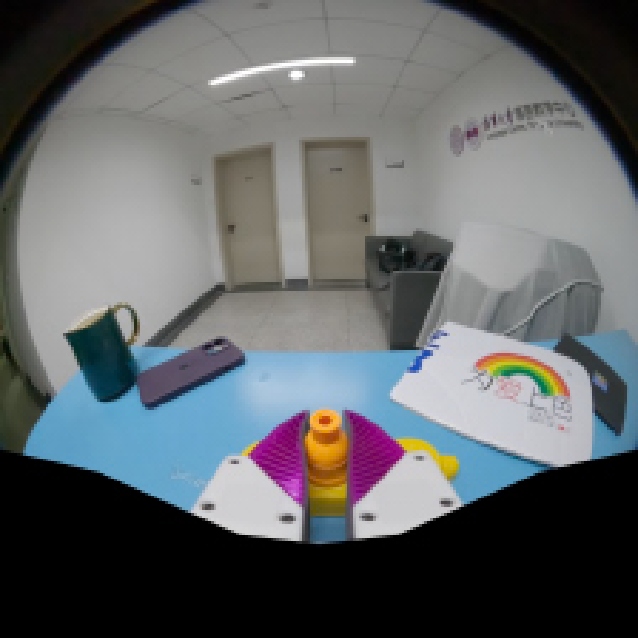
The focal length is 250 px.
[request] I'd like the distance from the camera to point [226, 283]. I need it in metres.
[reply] 3.517 m
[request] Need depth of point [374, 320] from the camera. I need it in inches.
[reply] 93.7 in
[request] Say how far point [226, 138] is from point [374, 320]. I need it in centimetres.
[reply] 322.5 cm
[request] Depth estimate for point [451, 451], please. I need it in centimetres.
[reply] 18.1 cm
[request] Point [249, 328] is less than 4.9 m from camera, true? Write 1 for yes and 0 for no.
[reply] 1
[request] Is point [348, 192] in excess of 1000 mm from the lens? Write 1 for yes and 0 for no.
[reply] 1
